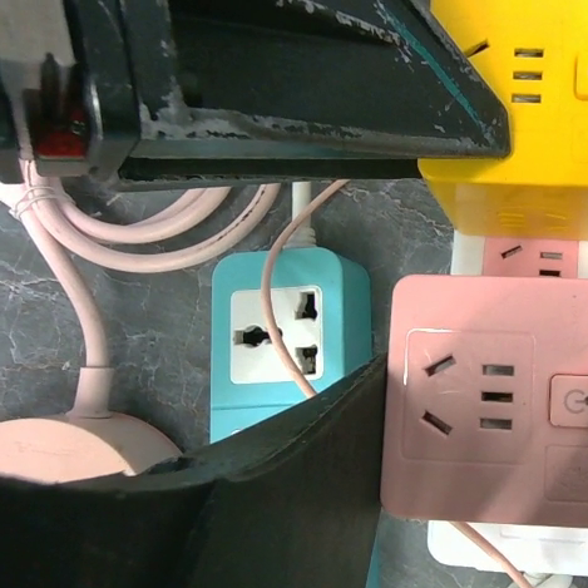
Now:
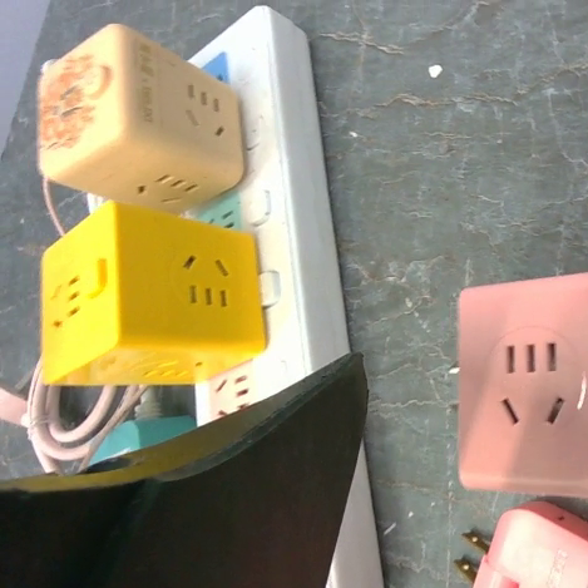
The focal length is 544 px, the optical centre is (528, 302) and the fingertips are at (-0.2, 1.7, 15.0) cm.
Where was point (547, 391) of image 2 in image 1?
out of view
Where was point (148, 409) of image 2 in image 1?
[305, 236]
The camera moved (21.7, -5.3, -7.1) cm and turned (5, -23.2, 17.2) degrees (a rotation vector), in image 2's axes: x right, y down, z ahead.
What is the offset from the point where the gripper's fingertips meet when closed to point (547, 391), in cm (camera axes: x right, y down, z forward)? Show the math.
Match in image 1: out of view, so can't triangulate
Depth ~ 14.5 cm
Right of the camera = (x - centre x) * depth / focal length = (547 - 528) * 14.5 / 544 = 0.5 cm
Down from the camera = (y - centre y) * depth / focal length = (391 - 302) * 14.5 / 544 = 2.4 cm
Offset = (right, down, depth) - fingertips = (0.5, 2.4, 14.5) - (-0.2, 1.7, 15.0) = (0.7, 0.7, -0.5) cm
Would closing now pinch that exact spot? yes
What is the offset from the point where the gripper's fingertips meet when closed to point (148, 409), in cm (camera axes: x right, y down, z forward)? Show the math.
Match in image 1: (305, 236)
Lens distortion: small
With the camera's turn undone = (305, 236) rotated by (-5, 23.2, -17.2) degrees = (532, 319)
Parallax in x = 532 - 148 = 384 px
Pixels from centre = 532 - 528 = 4 px
Depth = (focal length * move right - pixels from centre * move ahead) / parallax = (544 * 21.7 - 4 * (-7.1)) / 384 = (11804.8 - (-28.4)) / 384 = 11833.2 / 384 = 30.8 cm
Right of the camera ~ -21.8 cm
Down from the camera ~ 6.1 cm
Offset = (right, down, depth) - fingertips = (-21.8, 6.1, 30.8) - (-0.2, 1.7, 15.0) = (-21.6, 4.4, 15.8) cm
Would closing now pinch that exact spot? no
